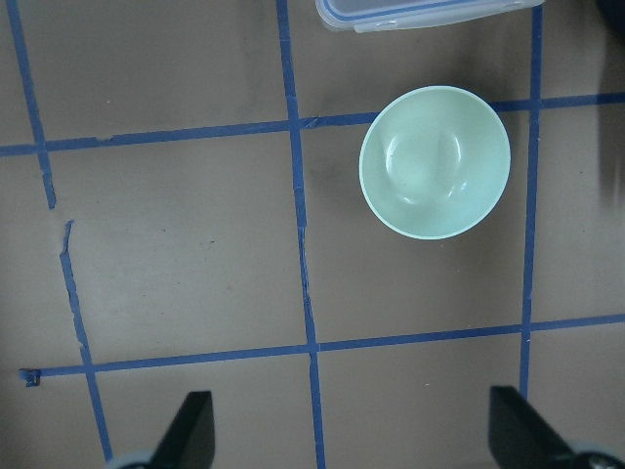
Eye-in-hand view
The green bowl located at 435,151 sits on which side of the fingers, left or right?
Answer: Right.
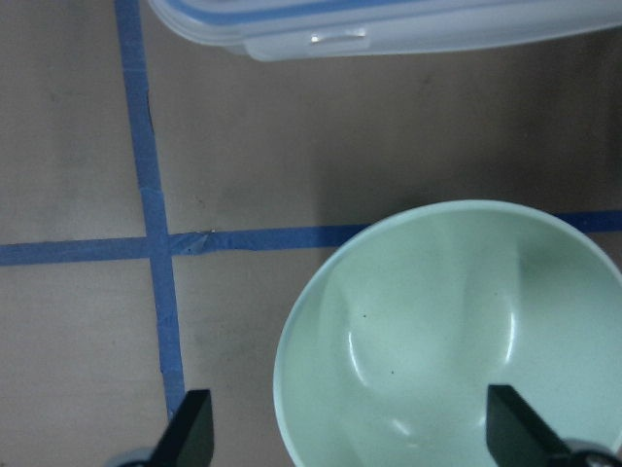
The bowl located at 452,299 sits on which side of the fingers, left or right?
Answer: Right.
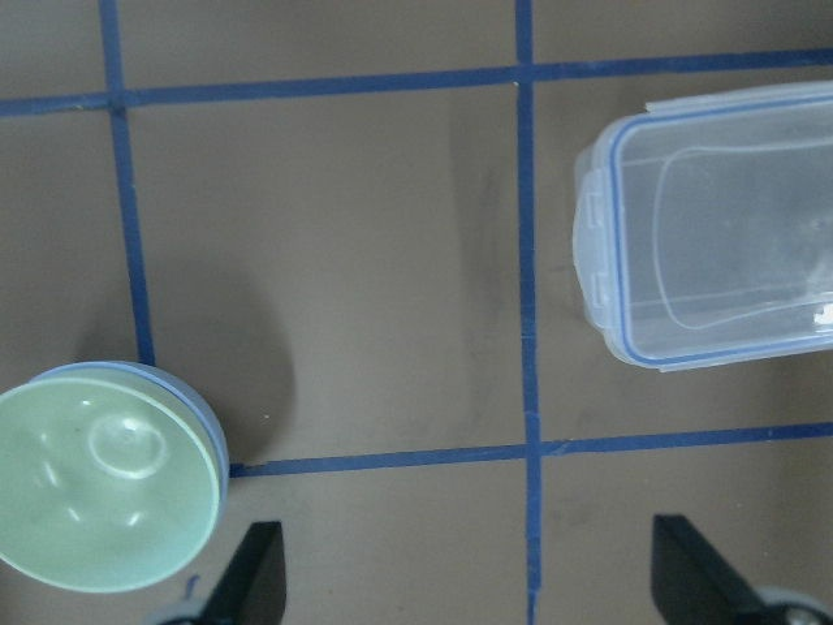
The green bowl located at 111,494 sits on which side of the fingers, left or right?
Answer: Left.
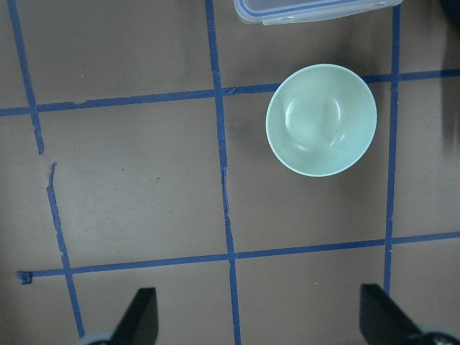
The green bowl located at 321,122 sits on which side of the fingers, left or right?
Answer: Right.
